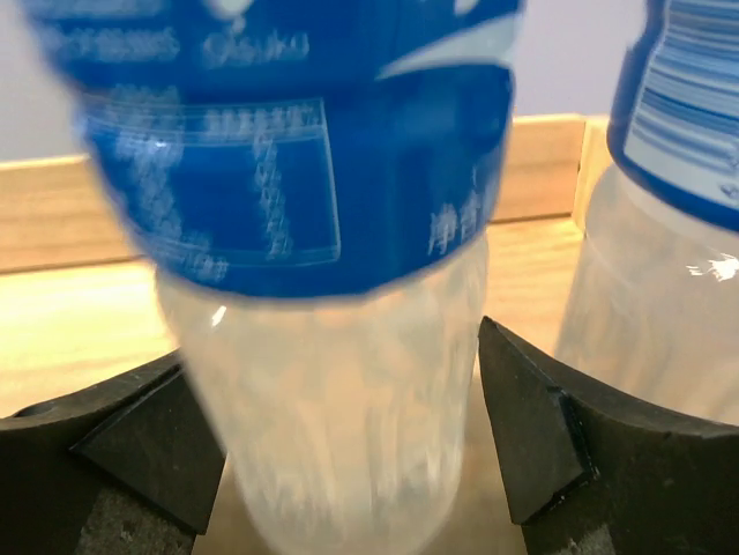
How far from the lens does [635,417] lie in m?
0.071

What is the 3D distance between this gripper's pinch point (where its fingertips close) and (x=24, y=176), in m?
0.164

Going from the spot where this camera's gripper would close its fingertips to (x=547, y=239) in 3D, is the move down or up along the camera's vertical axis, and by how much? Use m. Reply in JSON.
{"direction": "up", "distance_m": 0.036}

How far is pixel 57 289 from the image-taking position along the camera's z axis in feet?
0.685

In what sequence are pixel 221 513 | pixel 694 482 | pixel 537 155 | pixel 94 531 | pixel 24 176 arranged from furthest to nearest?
pixel 537 155
pixel 24 176
pixel 221 513
pixel 94 531
pixel 694 482

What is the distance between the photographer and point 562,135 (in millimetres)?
227

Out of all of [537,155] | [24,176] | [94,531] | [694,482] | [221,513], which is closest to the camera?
[694,482]

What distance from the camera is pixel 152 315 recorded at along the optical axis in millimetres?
194

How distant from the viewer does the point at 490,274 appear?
0.671ft

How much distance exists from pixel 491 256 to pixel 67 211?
0.197 metres

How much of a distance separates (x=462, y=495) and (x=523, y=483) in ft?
0.104

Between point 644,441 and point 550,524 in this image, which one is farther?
point 550,524

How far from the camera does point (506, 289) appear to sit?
0.644ft

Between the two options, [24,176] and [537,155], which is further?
[537,155]

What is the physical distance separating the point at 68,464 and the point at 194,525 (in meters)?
0.053

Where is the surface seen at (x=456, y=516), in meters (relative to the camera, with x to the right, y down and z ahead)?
(0.021, 0.066, 0.124)

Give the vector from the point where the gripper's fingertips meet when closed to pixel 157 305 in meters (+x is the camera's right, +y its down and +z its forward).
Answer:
(-0.091, -0.005, 0.048)

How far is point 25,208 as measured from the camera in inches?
7.84

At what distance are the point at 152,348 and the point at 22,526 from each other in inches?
5.02

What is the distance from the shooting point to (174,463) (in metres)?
0.097

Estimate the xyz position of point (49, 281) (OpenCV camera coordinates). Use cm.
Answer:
(-15.7, 0.3, 21.3)

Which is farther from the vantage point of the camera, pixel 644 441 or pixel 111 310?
pixel 111 310

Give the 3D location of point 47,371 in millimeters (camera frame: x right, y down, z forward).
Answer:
(-127, 37, 173)

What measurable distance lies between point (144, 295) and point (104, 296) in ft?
0.062

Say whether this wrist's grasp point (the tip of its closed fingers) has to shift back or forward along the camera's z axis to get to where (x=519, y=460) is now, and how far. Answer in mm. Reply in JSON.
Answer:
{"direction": "back", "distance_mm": 44}

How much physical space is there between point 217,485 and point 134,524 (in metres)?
0.041

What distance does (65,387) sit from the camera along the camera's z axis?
0.166m
